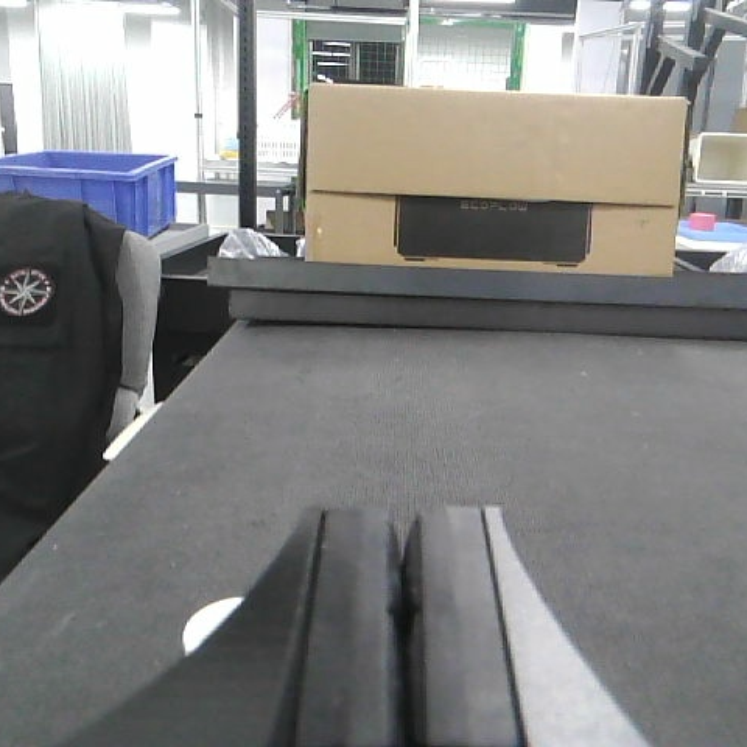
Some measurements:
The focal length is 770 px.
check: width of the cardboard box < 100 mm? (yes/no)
no

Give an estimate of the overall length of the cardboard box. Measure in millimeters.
I'd guess 470 mm.

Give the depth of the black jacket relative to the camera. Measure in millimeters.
The black jacket sits about 1045 mm away.

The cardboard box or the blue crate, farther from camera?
The blue crate.

